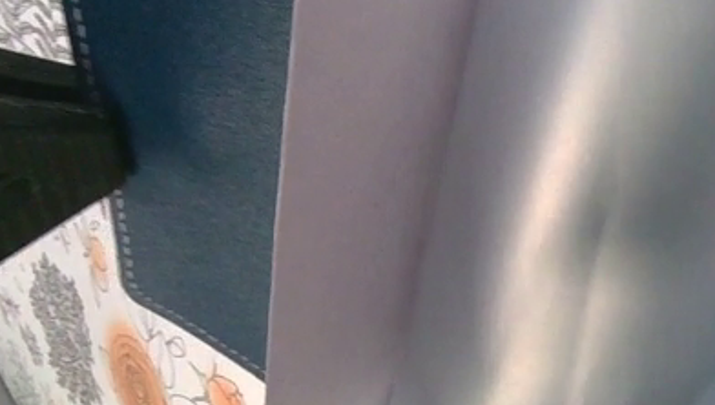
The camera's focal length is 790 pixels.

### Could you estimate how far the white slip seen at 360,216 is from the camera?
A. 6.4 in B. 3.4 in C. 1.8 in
B

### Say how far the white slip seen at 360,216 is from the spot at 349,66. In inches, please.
0.7 in.

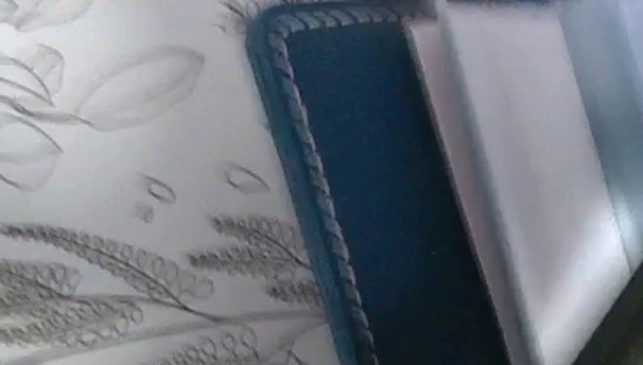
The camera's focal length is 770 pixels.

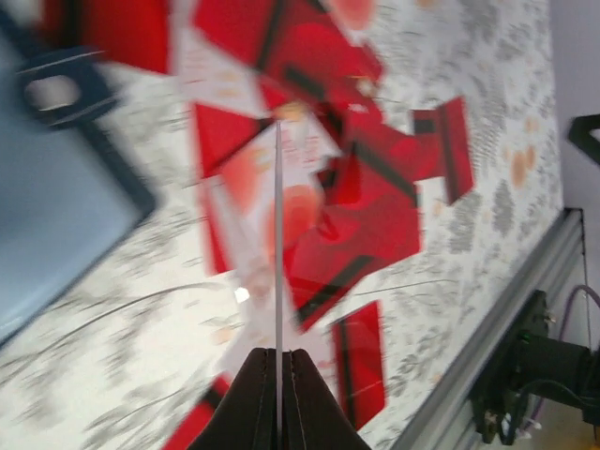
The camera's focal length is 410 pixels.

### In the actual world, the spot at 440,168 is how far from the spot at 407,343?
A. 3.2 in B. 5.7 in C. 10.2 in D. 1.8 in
B

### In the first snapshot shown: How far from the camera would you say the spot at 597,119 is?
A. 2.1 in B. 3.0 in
B

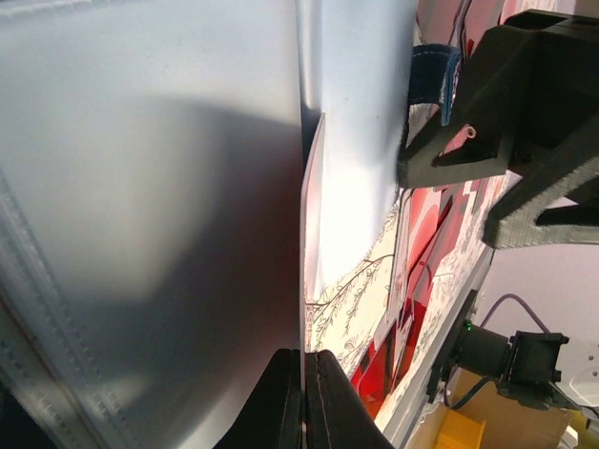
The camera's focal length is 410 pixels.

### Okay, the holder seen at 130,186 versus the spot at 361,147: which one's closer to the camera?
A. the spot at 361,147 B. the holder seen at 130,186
B

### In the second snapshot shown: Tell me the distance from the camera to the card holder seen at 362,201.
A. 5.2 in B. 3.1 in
A

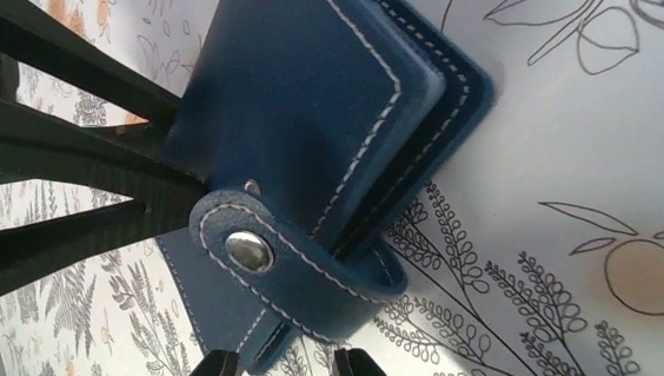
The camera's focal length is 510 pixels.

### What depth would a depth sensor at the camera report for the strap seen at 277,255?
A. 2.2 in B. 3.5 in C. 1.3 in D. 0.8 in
B

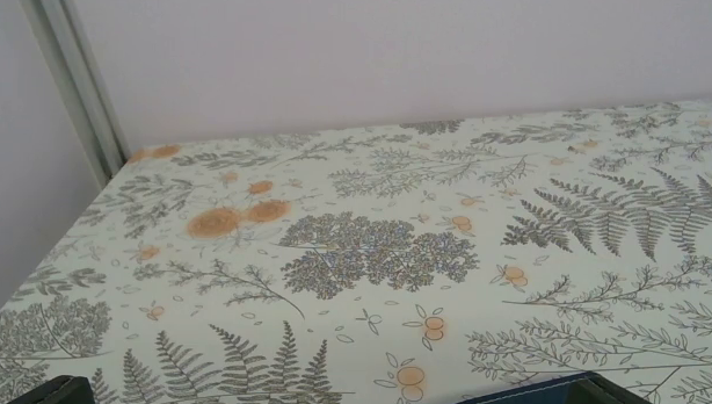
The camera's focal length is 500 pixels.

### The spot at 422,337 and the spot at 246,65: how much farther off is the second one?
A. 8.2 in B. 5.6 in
A

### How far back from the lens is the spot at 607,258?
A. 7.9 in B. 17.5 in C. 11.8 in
C

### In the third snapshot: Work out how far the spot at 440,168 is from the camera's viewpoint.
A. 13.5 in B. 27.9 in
A

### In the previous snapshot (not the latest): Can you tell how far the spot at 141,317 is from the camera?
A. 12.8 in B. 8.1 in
B

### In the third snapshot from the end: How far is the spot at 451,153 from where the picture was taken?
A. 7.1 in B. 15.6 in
A

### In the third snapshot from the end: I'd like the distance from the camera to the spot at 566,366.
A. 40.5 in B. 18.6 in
B

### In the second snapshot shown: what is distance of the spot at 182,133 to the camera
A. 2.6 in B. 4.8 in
B

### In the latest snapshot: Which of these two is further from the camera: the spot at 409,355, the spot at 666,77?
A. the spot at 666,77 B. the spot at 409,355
A

